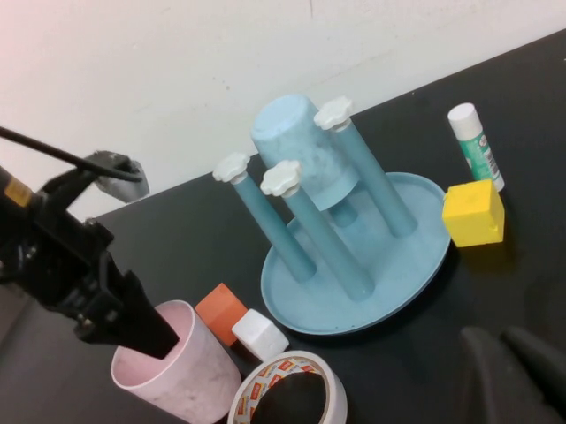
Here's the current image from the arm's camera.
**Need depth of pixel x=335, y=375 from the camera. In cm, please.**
From the lens, pixel x=335, y=375 is about 35.2 cm away.

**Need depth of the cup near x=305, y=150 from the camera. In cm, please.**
From the lens, the cup near x=305, y=150 is about 38.3 cm away.

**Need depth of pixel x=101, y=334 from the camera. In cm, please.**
From the lens, pixel x=101, y=334 is about 34.2 cm away.

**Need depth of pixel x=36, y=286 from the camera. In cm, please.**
From the lens, pixel x=36, y=286 is about 31.2 cm away.

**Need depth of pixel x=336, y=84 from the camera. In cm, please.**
From the lens, pixel x=336, y=84 is about 60.7 cm away.

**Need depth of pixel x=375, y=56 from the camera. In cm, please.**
From the lens, pixel x=375, y=56 is about 57.0 cm away.

